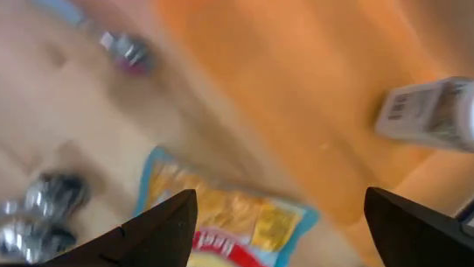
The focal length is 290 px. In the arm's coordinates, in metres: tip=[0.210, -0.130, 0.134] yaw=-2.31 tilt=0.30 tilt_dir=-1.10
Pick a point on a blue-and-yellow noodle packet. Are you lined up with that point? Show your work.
Blue-and-yellow noodle packet: pixel (219, 220)
Spot straight below the gripper: (254, 163)
Gap right in the picture ≈ -0.031 m
Gap up in the picture ≈ -0.039 m
Picture right, in the arm's axes = (cos(yaw), sin(yaw)) = (cos(-2.31), sin(-2.31)) = (-0.674, -0.739)
Picture up, in the arm's axes = (-sin(yaw), cos(yaw)) = (0.739, -0.674)
Move = gap right × picture right + gap up × picture up = -0.031 × (-0.674, -0.739) + (-0.039) × (0.739, -0.674) = (-0.008, 0.049) m
New position = tip + move = (0.210, -0.130) + (-0.008, 0.049) = (0.202, -0.081) m
Distance to move = √((-0.008)² + 0.049²) = 0.050 m
Lined up (within 0.02 m)? 0.050 ≥ 0.02, so no
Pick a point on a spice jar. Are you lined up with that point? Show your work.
Spice jar: pixel (459, 109)
Spot straight below the gripper: (254, 163)
Gap right in the picture ≈ 0.120 m
Gap up in the picture ≈ 0.043 m
Picture right, in the arm's axes = (cos(yaw), sin(yaw)) = (cos(-2.31), sin(-2.31)) = (-0.674, -0.739)
Picture up, in the arm's axes = (-sin(yaw), cos(yaw)) = (0.739, -0.674)
Move = gap right × picture right + gap up × picture up = 0.120 × (-0.674, -0.739) + 0.043 × (0.739, -0.674) = (-0.049, -0.118) m
New position = tip + move = (0.210, -0.130) + (-0.049, -0.118) = (0.161, -0.248) m
Distance to move = √((-0.049)² + (-0.118)²) = 0.128 m
Lined up (within 0.02 m)? 0.128 ≥ 0.02, so no
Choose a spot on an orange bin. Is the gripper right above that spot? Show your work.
Orange bin: pixel (332, 96)
Spot straight below the gripper: (254, 163)
Gap right in the picture ≈ 0.071 m
Gap up in the picture ≈ 0.061 m
Picture right, in the arm's axes = (cos(yaw), sin(yaw)) = (cos(-2.31), sin(-2.31)) = (-0.674, -0.739)
Picture up, in the arm's axes = (-sin(yaw), cos(yaw)) = (0.739, -0.674)
Move = gap right × picture right + gap up × picture up = 0.071 × (-0.674, -0.739) + 0.061 × (0.739, -0.674) = (-0.003, -0.094) m
New position = tip + move = (0.210, -0.130) + (-0.003, -0.094) = (0.207, -0.224) m
Distance to move = √((-0.003)² + (-0.094)²) = 0.094 m
Lined up (within 0.02 m)? 0.094 ≥ 0.02, so no
